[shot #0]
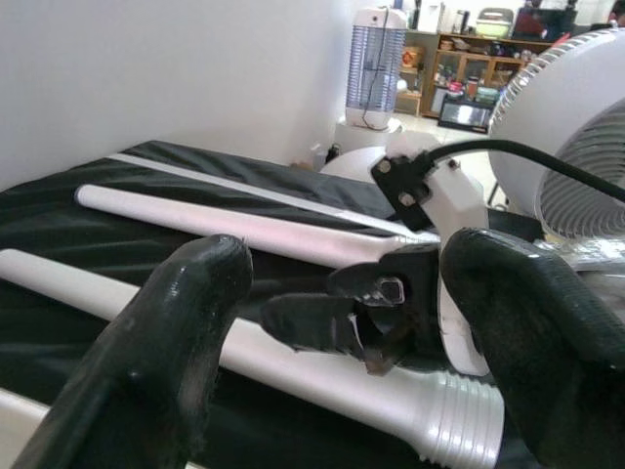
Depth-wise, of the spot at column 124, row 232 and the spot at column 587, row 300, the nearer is the spot at column 587, row 300.
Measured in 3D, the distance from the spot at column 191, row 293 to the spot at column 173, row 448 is 25 mm.
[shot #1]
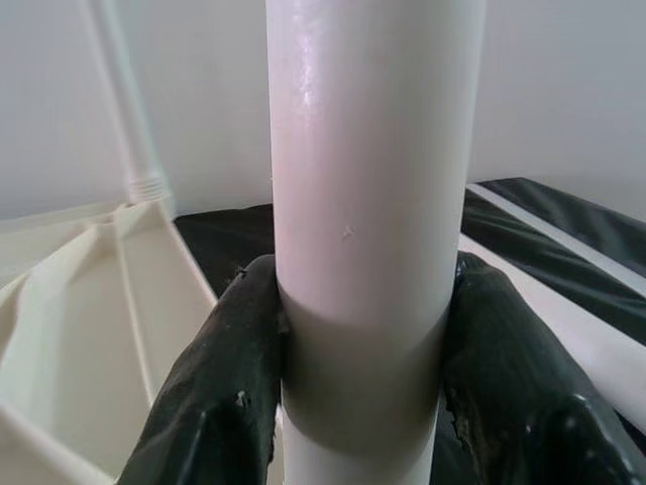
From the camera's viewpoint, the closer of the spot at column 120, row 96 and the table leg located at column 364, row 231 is the table leg located at column 364, row 231.
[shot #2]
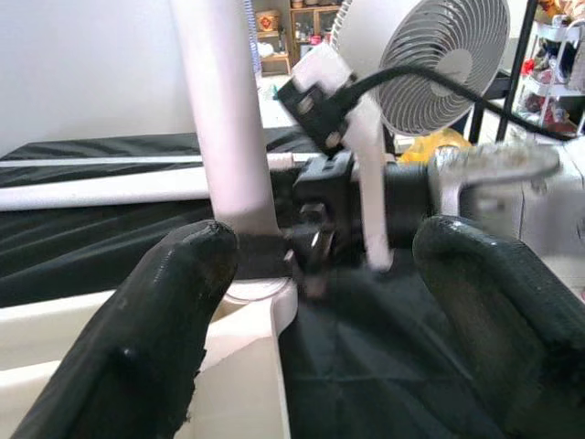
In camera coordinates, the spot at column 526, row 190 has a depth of 170 mm.
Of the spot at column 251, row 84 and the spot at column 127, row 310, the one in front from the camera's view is the spot at column 127, row 310.
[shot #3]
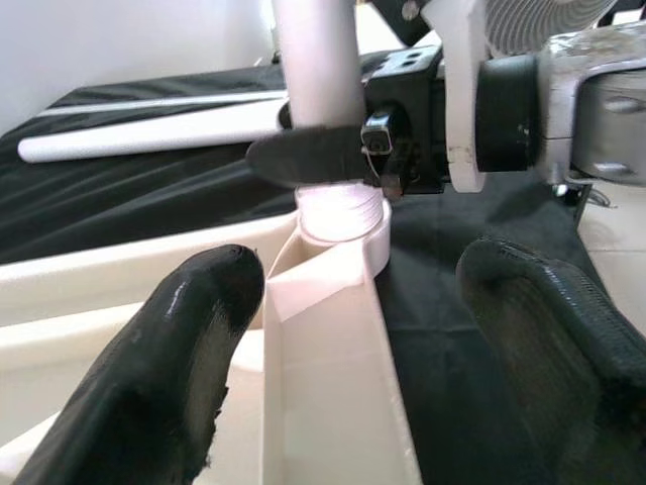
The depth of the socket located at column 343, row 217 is 241 mm.
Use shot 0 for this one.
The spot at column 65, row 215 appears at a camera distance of 467 mm.
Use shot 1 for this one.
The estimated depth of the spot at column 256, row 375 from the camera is 61 mm.
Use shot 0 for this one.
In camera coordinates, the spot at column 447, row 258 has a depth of 100 mm.
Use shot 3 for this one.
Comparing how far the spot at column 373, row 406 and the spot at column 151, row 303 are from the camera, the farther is the spot at column 373, row 406.
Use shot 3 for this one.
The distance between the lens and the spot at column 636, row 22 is 138 mm.
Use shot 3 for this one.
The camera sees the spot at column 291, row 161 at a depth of 186 mm.
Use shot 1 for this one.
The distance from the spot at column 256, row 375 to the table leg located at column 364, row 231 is 27 mm.
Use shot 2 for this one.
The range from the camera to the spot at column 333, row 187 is 201 mm.
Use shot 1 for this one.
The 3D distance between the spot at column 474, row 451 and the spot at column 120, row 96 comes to 551 mm.
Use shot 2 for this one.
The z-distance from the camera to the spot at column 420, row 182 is 195 mm.
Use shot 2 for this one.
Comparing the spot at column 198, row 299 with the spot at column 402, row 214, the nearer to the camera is the spot at column 198, row 299.
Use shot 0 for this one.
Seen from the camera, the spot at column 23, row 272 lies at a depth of 348 mm.
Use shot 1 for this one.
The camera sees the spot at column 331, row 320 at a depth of 69 mm.
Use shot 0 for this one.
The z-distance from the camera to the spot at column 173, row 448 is 63 mm.
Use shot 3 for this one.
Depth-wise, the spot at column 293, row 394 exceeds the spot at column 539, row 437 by 133 mm.
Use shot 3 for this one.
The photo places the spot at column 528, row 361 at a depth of 74 mm.
